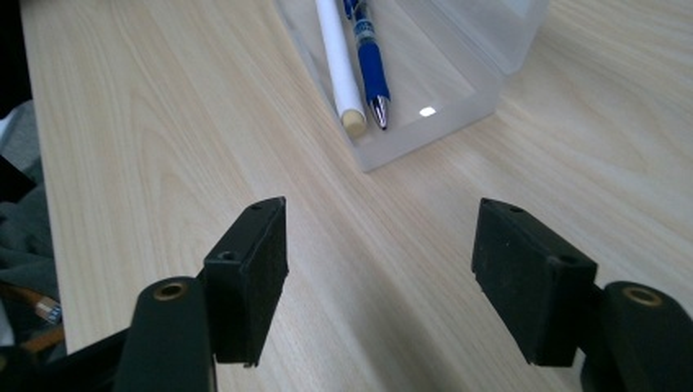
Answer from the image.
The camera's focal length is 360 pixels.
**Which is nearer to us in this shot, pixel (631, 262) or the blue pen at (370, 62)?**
Pixel (631, 262)

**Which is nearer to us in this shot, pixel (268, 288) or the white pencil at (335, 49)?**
Pixel (268, 288)

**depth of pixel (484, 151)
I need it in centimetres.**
15.6 centimetres

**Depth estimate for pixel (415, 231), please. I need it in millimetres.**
145 millimetres

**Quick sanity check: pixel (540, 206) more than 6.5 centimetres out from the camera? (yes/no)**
Yes

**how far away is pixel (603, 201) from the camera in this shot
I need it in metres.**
0.133 metres

